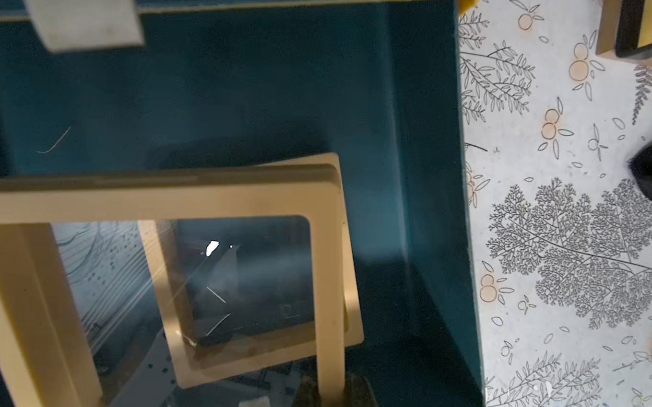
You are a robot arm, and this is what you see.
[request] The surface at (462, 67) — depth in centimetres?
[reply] 17.7 centimeters.
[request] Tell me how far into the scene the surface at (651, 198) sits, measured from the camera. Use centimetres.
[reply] 19.6 centimeters.
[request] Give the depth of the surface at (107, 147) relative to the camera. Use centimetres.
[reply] 15.1 centimeters.
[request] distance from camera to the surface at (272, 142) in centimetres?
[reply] 16.1 centimeters.
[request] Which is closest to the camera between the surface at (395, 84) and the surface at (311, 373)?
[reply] The surface at (311, 373).
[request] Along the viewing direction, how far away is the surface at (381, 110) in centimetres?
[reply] 16.9 centimeters.
